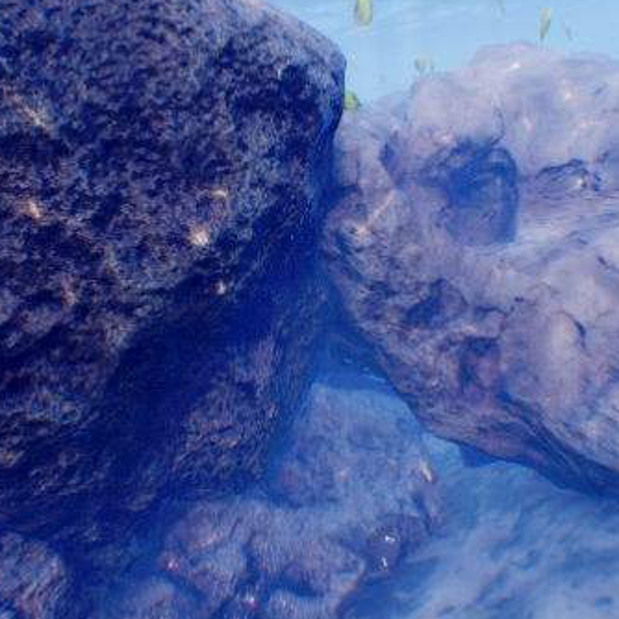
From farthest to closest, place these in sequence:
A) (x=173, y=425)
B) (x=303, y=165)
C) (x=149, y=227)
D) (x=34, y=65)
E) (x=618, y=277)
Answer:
1. (x=618, y=277)
2. (x=173, y=425)
3. (x=303, y=165)
4. (x=149, y=227)
5. (x=34, y=65)

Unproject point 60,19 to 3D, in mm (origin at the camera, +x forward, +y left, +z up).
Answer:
(3678, 1708, 1983)

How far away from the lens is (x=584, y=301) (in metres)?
7.06

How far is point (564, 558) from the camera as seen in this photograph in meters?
6.38

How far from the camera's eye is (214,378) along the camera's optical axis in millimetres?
6080

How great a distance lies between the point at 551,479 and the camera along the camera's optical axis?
7679 millimetres

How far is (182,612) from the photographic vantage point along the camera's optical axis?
273 inches

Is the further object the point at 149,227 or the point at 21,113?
the point at 149,227

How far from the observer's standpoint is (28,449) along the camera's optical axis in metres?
4.33

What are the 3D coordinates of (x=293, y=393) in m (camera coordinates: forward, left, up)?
(7.72, 0.23, -0.99)

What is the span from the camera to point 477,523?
805 cm

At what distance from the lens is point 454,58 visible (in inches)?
2620

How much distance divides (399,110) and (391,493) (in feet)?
21.2

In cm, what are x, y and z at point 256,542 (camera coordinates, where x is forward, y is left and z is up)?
(770, 68, -273)

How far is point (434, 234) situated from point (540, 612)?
3.80 meters

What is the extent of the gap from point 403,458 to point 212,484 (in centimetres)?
335

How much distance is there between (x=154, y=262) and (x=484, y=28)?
168 ft

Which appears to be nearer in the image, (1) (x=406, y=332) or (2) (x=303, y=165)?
(2) (x=303, y=165)

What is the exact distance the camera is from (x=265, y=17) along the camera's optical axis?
4.61 m

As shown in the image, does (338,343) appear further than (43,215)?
Yes

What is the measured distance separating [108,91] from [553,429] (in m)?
5.83

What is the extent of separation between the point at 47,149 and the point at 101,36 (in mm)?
908

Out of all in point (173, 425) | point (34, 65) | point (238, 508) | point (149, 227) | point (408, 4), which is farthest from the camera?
point (408, 4)
